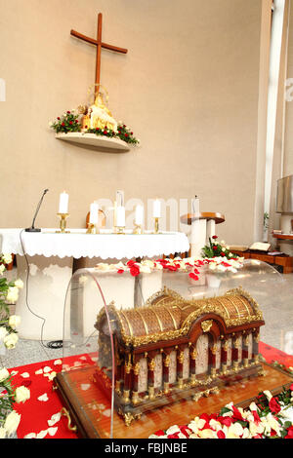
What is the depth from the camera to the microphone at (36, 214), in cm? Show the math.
Edges: (48, 189), (28, 232)
True size across the view ≈ 40.8 cm
Size in the image = √((48 - 28)² + (232 - 189)²) = 47 px
Focal length ≈ 290 px
Depth = focal length · true size / size in the image = 290 · 40.8 / 47 = 251.7 cm
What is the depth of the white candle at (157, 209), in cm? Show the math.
Edges: (157, 199), (157, 218)
True size across the view ≈ 20.8 cm
Size in the image = 218 - 199 = 19 px
Depth = focal length · true size / size in the image = 290 · 20.8 / 19 = 317.5 cm
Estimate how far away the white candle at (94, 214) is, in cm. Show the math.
Edges: (94, 202), (93, 225)
True size across the view ≈ 21.7 cm
Size in the image = √((94 - 93)² + (225 - 202)²) = 23 px
Depth = focal length · true size / size in the image = 290 · 21.7 / 23 = 273.6 cm
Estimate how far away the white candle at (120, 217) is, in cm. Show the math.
Edges: (120, 206), (120, 227)
True size across the view ≈ 21.2 cm
Size in the image = 227 - 206 = 21 px
Depth = focal length · true size / size in the image = 290 · 21.2 / 21 = 292.8 cm
